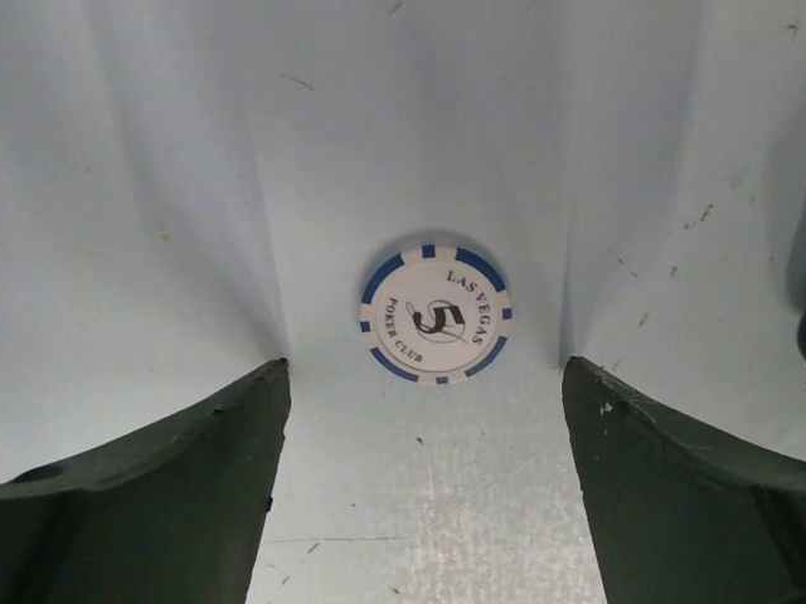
Estimate the distance from the fingertips to the chip at 435,313. Roughly is fine. -> About 17 mm.
